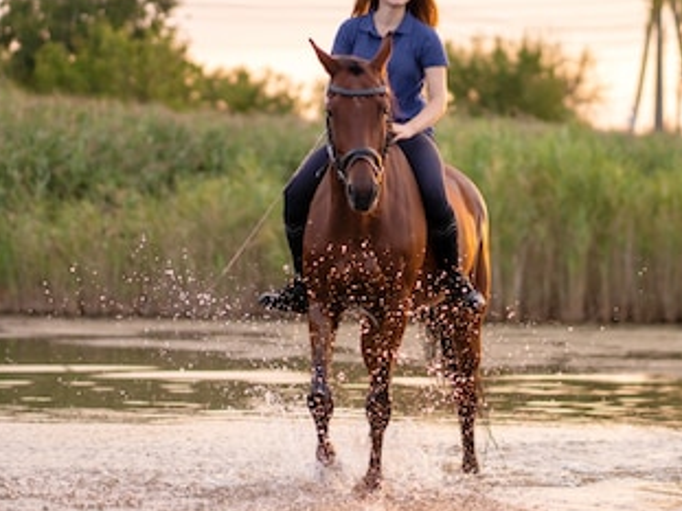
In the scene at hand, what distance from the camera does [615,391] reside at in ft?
60.0

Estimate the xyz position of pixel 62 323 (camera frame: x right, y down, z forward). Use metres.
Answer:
(-3.05, 0.74, 26.64)

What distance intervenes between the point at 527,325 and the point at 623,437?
1177 centimetres

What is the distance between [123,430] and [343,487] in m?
3.16

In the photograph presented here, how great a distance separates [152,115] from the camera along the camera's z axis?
4386 cm

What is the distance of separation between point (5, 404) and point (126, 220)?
13.1 metres

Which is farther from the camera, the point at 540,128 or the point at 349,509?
the point at 540,128

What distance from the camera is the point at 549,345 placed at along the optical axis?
930 inches

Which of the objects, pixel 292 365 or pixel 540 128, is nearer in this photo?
pixel 292 365

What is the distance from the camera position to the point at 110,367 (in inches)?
802

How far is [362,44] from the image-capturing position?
12.3 meters

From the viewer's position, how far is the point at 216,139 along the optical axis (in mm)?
43658

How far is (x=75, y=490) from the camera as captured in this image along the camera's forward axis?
1142cm

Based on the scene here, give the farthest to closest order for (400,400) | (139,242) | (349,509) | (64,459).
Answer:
(139,242) → (400,400) → (64,459) → (349,509)

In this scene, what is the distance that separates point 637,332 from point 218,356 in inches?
203

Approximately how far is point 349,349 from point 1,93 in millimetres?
18920

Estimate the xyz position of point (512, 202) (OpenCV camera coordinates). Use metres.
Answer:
(1.94, -0.60, 27.39)

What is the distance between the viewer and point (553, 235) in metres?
27.0

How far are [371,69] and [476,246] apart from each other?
2118 mm

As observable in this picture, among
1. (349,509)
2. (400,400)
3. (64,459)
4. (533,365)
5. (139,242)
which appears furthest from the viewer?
(139,242)

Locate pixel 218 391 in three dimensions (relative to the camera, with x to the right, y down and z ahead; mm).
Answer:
(-912, 1010, 18083)

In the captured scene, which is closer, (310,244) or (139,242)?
(310,244)

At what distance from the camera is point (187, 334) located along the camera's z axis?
25665 mm
